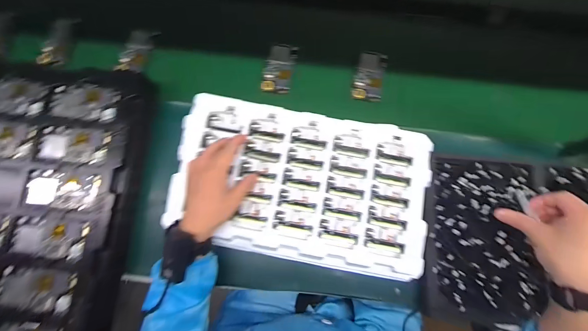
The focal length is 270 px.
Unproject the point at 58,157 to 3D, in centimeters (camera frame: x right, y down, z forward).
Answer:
(-44.1, -1.5, 51.0)

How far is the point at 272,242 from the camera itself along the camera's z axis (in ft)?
1.458

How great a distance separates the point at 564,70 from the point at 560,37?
7.8 centimetres

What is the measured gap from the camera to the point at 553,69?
2.144 feet

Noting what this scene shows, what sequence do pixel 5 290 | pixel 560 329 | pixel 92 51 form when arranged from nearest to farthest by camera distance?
pixel 560 329 < pixel 5 290 < pixel 92 51

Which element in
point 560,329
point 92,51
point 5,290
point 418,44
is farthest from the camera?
point 92,51

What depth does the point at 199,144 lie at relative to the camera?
48.7cm

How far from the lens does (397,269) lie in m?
0.442

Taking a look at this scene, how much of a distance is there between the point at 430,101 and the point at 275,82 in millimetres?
355

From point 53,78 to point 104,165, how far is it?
0.261 m

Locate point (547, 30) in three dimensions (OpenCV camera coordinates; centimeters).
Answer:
(60.5, -32.1, 65.1)

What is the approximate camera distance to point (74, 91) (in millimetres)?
532

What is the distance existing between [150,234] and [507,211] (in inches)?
25.26

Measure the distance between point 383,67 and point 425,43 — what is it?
9.6 cm

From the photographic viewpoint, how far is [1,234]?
47.5cm

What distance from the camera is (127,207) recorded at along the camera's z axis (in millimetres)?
506

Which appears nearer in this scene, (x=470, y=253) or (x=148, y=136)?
(x=470, y=253)

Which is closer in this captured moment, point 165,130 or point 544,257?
point 544,257

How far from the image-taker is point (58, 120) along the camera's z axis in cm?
52.1

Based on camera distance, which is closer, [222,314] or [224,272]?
[224,272]

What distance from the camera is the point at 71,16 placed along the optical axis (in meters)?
0.631

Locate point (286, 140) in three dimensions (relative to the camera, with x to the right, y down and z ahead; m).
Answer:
(-0.013, -0.045, 0.485)

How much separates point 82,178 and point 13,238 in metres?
0.150
